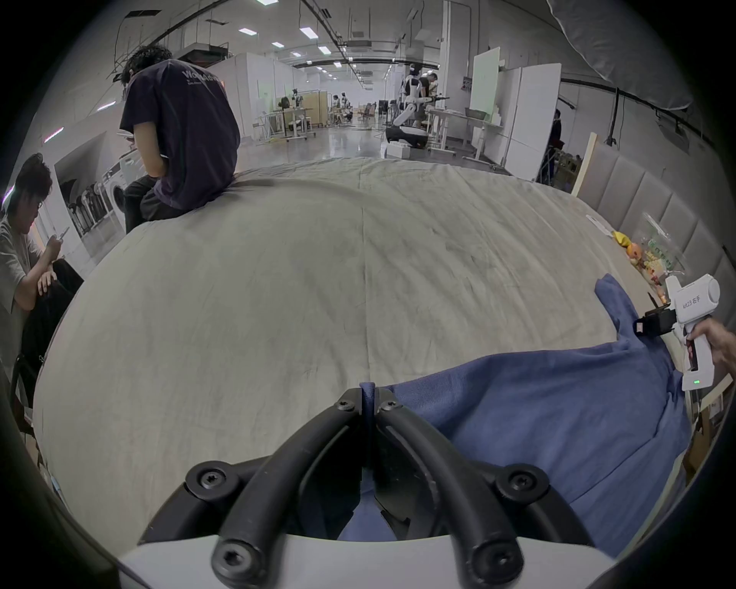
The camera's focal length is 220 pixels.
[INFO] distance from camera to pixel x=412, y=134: 287.5 cm
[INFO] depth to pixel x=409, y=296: 24.5 cm
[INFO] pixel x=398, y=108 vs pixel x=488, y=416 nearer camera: Pixel x=488, y=416
